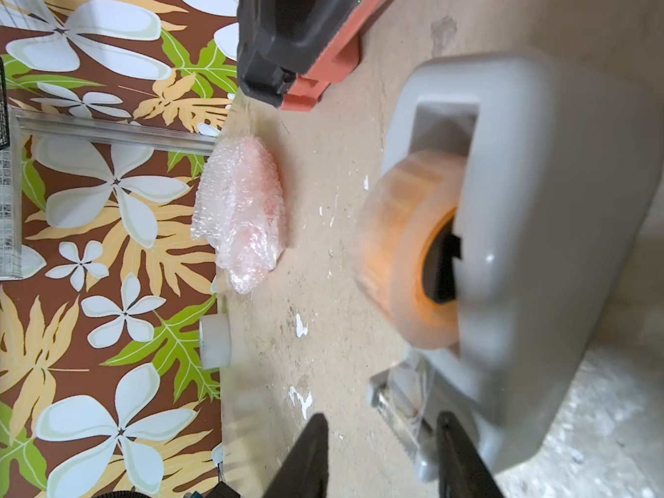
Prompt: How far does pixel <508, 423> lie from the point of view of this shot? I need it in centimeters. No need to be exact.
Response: 9 cm

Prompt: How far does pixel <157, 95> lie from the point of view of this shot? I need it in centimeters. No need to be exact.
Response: 67 cm

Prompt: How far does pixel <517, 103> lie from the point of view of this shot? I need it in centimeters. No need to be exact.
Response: 6 cm

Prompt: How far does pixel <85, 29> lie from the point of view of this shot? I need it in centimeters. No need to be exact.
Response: 49 cm

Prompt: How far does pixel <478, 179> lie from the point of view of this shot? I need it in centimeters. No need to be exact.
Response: 7 cm

